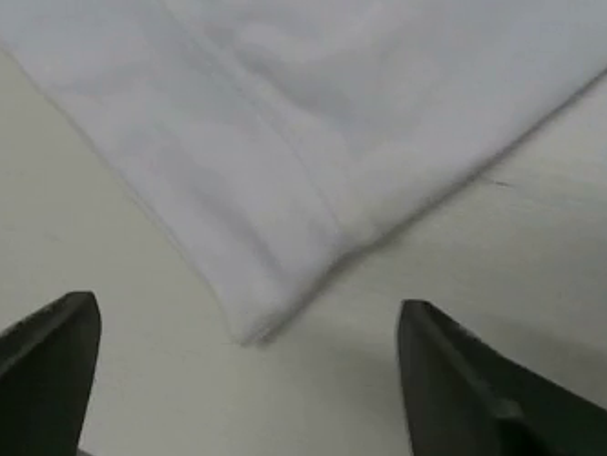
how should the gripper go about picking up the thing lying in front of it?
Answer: pinch the soft fabric near its corner or edge and lift it gently.
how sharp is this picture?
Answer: pretty soft and blurry
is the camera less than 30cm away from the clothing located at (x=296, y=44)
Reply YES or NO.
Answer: YES.
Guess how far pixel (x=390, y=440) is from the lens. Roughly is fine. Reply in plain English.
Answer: 24cm from the camera.
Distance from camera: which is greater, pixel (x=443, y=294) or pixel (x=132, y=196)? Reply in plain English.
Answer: Farther: pixel (x=132, y=196)
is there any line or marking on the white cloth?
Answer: yes, a faint seam-like line runs along it near one edge.
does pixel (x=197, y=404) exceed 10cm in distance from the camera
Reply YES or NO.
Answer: YES.
